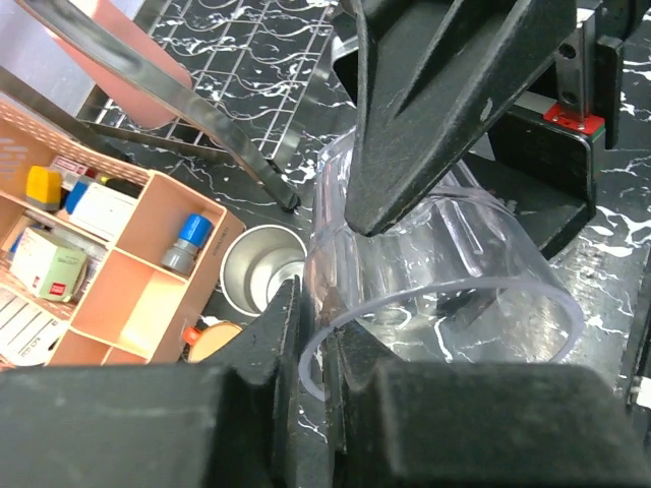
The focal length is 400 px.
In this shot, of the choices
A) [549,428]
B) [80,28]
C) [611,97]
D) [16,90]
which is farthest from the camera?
[16,90]

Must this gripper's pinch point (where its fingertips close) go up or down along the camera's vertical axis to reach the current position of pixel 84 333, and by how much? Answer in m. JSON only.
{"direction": "down", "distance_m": 0.059}

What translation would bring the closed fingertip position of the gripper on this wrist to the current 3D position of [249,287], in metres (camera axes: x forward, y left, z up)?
(0.222, 0.062, -0.019)

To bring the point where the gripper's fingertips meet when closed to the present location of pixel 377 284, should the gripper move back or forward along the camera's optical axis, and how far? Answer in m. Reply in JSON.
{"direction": "back", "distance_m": 0.045}

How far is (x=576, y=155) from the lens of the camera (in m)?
0.147

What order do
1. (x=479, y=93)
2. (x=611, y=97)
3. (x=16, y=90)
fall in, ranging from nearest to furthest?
(x=479, y=93), (x=611, y=97), (x=16, y=90)

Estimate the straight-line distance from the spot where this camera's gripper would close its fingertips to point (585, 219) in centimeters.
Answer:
12.5

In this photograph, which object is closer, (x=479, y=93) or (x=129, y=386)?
(x=129, y=386)

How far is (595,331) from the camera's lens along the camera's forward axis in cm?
31.3

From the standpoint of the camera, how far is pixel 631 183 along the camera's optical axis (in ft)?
1.119

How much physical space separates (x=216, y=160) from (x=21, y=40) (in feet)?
1.026

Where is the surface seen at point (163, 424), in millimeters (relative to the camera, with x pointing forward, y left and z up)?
(32, 13, -14)

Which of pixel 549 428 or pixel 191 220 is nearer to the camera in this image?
pixel 549 428

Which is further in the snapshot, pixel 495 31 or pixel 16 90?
pixel 16 90

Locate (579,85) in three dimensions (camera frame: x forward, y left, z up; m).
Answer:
(0.131, -0.087, 0.053)

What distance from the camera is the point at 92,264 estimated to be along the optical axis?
0.440 meters

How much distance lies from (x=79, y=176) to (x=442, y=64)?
1.714ft

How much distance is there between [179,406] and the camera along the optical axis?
35mm

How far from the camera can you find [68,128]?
1.463 feet

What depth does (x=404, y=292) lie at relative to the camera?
0.101 metres

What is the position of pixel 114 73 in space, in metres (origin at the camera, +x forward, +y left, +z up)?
(0.258, 0.133, 0.113)

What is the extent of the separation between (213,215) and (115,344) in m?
0.161

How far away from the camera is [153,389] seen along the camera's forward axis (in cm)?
3.3

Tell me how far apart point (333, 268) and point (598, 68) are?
0.357ft

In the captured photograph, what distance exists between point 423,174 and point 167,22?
64.4cm

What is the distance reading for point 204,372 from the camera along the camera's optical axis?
0.039 metres

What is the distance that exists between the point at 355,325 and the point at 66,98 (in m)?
0.642
